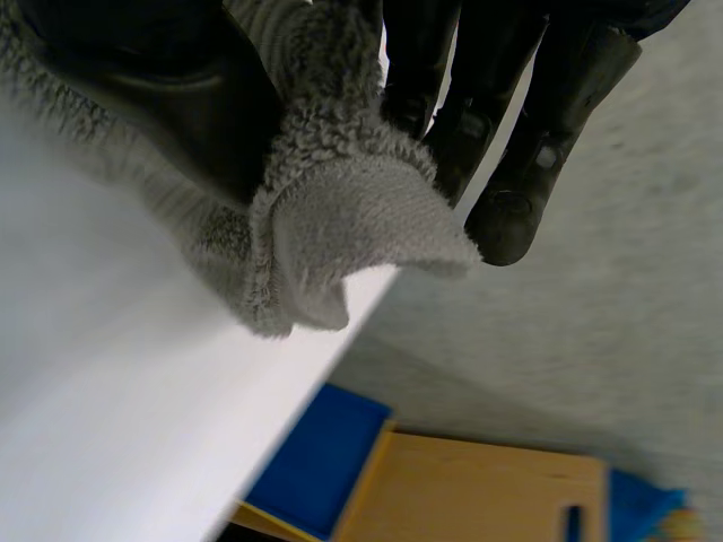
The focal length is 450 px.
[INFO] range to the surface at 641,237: 58.9 cm.
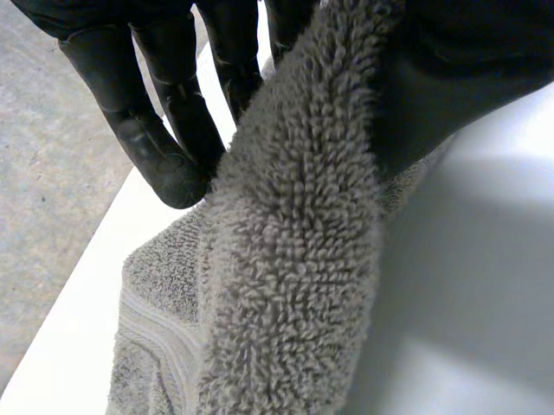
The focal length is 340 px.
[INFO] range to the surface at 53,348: 51.6 cm.
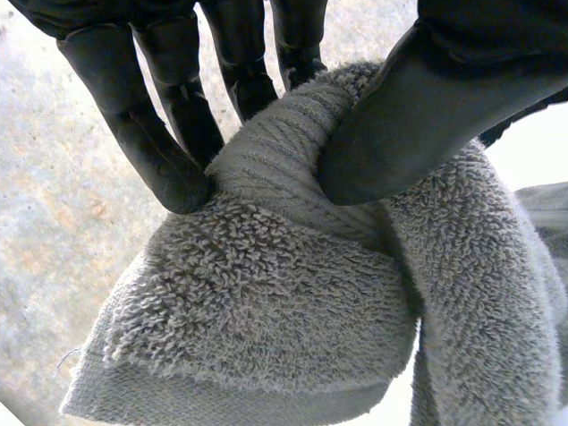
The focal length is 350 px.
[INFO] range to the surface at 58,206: 65.5 cm.
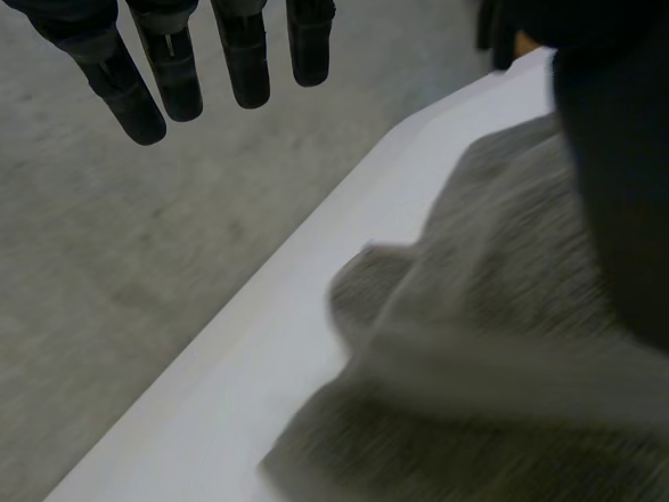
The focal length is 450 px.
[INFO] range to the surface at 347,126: 87.2 cm.
